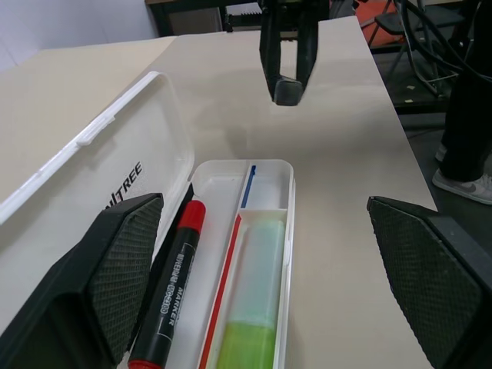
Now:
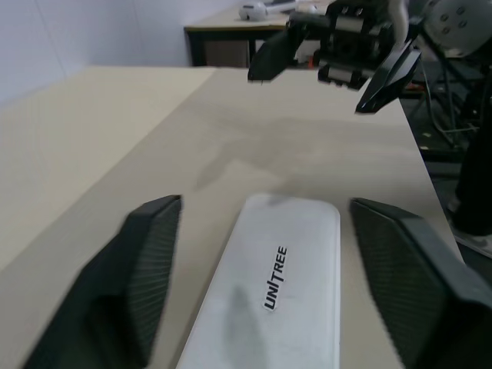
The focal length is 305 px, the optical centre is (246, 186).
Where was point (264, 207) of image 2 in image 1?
[219, 170]
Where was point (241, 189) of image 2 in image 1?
[197, 155]
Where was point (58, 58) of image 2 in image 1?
[6, 45]
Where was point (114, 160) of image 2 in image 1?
[66, 142]
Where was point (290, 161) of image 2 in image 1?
[251, 121]
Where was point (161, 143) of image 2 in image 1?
hidden
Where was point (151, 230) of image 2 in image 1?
on the gripper
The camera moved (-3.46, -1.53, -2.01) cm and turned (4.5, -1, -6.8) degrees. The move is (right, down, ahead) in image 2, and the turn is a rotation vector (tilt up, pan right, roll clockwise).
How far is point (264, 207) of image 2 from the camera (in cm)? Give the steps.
Match in image 1: (219, 170)
Lens distortion: small
Corrected for the turn = (219, 170) rotated by (-4.5, 1, 6.8) degrees = (225, 191)
Disparity in x = 225 - 264 = -39 px
Pixels from centre = 225 - 246 = -21 px
Depth = (focal length * move right - pixels from centre * move ahead) / disparity = (305 * (-3.46) - (-21) * (-2.01)) / (-39) = (-1055.3 - 42.21) / (-39) = -1097.51 / (-39) = 28.1 cm
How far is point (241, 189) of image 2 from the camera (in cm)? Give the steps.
Match in image 1: (197, 155)
Lens distortion: small
Corrected for the turn = (197, 155) rotated by (-4.5, 1, 6.8) degrees = (205, 174)
Disparity in x = 205 - 241 = -36 px
Pixels from centre = 205 - 246 = -41 px
Depth = (focal length * move right - pixels from centre * move ahead) / disparity = (305 * (-3.46) - (-41) * (-2.01)) / (-36) = (-1055.3 - 82.41) / (-36) = -1137.71 / (-36) = 31.6 cm
